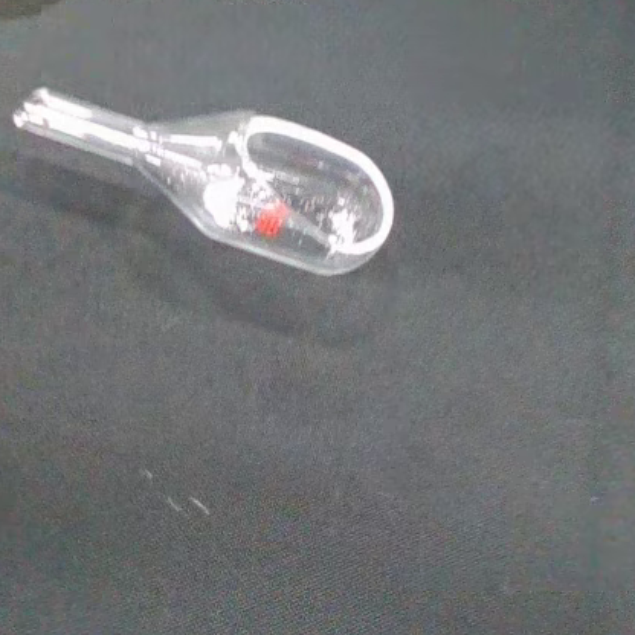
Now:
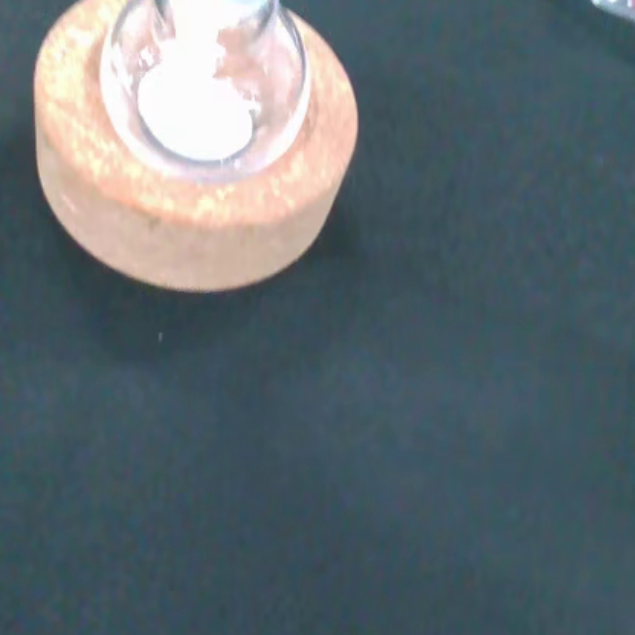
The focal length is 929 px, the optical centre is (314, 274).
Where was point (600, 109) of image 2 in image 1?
[174, 393]
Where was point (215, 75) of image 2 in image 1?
out of view
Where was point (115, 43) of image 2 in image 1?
out of view
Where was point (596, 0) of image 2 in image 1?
[211, 229]
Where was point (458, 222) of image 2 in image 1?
out of view
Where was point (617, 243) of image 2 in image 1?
[138, 609]
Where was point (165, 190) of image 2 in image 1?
out of view
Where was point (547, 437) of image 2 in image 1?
out of view
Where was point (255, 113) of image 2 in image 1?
out of view
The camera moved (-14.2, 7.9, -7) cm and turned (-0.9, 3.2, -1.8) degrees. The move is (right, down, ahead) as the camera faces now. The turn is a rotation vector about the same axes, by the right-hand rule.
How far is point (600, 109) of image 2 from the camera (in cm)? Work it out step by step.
Same point in image 1: (174, 393)
Lens distortion: small
Corrected for the turn = (174, 393) rotated by (0.9, -3.2, 1.8) degrees = (117, 374)
Shift in x = 117 - 600 = -483 px
Pixels from centre = 117 - 314 = -197 px
Depth = (focal length × move right - pixels from centre × move ahead) / shift = (929 × (-14.2) - (-197) × (-7)) / (-483) = (-13191.8 - 1379) / (-483) = -14570.8 / (-483) = 30.2 cm
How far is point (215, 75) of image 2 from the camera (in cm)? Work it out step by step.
Same point in image 1: out of view, so can't triangulate
Estimated depth ≈ 21.1 cm
